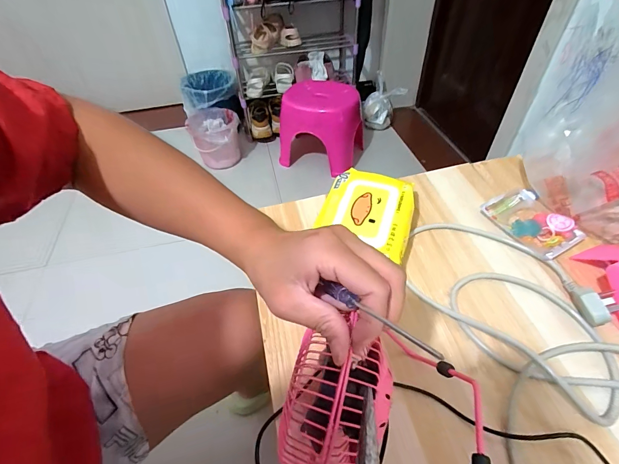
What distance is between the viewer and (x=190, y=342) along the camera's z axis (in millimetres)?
378

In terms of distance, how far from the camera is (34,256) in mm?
1069

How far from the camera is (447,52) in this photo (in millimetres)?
1516

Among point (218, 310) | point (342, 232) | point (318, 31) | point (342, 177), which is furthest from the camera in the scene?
point (318, 31)

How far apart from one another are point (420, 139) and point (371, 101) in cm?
32.9

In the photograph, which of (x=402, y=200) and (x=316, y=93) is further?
(x=316, y=93)

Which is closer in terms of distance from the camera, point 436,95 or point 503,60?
point 503,60

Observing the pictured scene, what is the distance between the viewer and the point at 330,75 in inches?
61.10

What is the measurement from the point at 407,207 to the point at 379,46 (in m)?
1.55

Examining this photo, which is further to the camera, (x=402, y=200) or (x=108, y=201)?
(x=402, y=200)

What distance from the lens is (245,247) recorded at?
243mm

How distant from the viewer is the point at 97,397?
33.6cm

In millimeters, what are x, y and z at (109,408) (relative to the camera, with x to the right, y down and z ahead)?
(-208, 184, 339)

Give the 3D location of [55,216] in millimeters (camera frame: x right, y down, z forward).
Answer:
(-822, -50, 1060)

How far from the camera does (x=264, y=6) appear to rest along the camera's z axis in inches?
49.09

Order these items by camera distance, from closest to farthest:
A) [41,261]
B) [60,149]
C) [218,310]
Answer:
[60,149]
[218,310]
[41,261]

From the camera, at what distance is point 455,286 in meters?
0.37

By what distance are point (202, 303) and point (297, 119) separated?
996mm

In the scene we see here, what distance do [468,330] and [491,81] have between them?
4.715 ft

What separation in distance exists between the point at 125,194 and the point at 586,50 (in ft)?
2.88

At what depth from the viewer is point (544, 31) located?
2.395 ft

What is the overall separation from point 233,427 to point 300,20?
146.0cm

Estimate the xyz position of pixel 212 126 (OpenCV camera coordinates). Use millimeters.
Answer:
(-409, -442, 1375)
